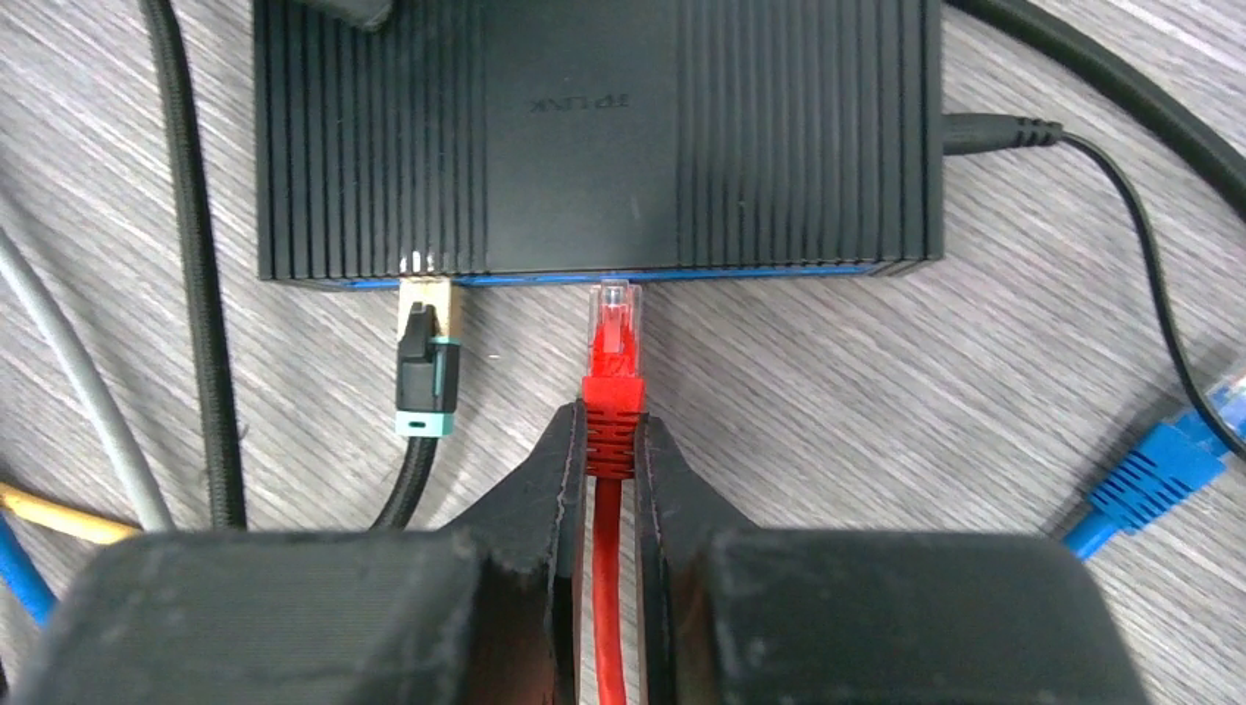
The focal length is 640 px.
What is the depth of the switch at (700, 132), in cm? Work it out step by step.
Real size ≈ 14.2 cm
Endpoints: (257, 141), (942, 128)
Size in pixels = √((942 − 257)² + (141 − 128)²) = 685 px
Distance from the camera = focal length × real size / size in pixels = 640 × 14.2 / 685 = 13.3 cm
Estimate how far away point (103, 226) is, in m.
0.17
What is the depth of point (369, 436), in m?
0.16
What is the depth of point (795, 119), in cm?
12.4
